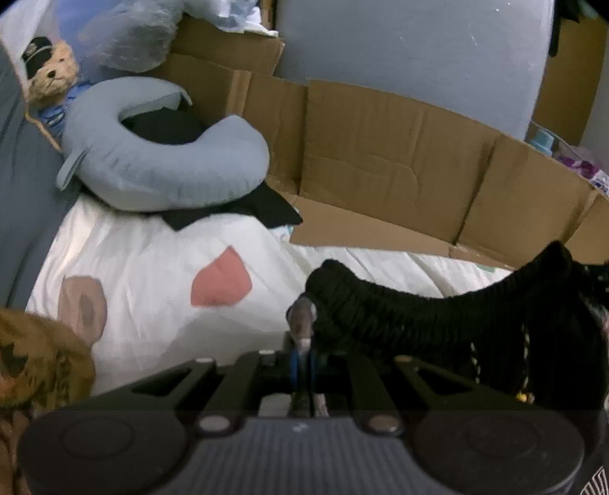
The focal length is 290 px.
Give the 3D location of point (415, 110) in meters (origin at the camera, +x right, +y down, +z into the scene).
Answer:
(0.166, -0.209, 0.375)

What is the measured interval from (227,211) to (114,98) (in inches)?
9.72

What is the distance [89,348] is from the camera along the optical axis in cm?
22.6

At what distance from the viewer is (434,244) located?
1.565 feet

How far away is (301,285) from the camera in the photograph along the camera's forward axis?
333mm

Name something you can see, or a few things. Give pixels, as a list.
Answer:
- black ribbed-waist knit garment [420,315]

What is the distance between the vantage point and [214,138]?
343 millimetres

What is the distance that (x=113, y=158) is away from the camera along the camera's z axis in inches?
10.15

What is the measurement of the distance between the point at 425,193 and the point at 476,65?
24.7 centimetres

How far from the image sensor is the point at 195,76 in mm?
389

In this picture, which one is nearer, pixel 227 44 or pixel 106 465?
pixel 106 465

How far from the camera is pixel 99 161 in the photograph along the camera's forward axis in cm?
25.2

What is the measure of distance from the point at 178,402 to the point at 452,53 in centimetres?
51.5

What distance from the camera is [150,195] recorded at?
287 mm

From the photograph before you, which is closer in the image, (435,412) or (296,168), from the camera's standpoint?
(435,412)

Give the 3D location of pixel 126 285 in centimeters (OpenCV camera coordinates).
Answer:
(-18.8, 3.8, 26.1)

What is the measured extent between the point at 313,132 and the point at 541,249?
1.512 feet

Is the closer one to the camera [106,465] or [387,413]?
[106,465]
